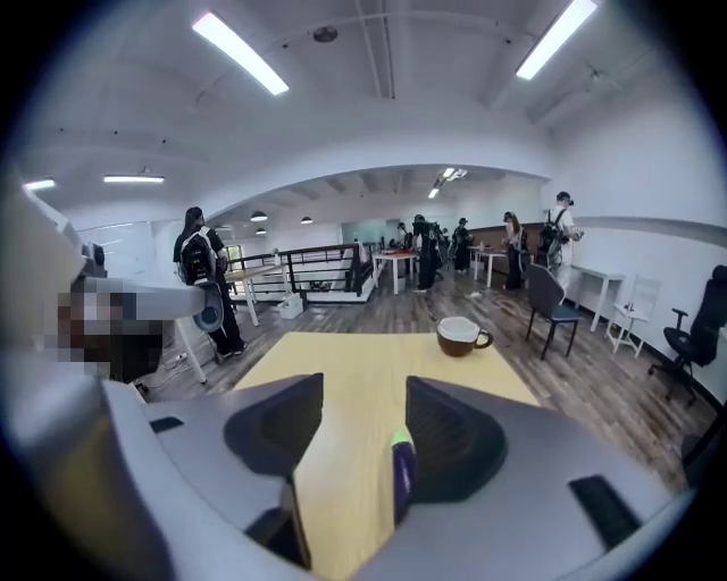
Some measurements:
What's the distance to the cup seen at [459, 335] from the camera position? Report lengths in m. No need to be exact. 0.4
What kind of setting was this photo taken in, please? It was taken indoors in a large white-walled room with tables, chairs and several people standing around.
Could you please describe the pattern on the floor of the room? The floor has a wood-plank pattern in mixed brown and grey tones.
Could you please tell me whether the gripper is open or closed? The gripper is open, with a clear gap between its two black jaws.
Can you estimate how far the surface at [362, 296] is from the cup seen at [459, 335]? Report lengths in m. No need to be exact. 2.8
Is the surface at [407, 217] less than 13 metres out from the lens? Yes
